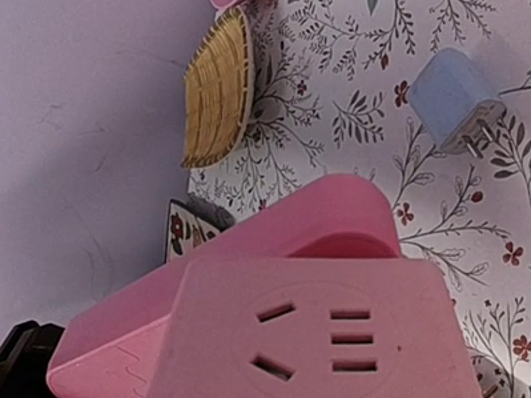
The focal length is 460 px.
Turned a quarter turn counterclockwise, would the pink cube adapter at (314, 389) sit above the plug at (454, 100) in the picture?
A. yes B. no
B

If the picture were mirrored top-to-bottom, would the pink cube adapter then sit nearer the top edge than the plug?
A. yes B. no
A

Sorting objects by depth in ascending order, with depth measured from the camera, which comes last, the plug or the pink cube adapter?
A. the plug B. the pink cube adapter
A

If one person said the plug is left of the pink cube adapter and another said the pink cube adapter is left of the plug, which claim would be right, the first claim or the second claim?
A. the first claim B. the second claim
B

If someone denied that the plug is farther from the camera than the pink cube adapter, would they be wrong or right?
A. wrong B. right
A

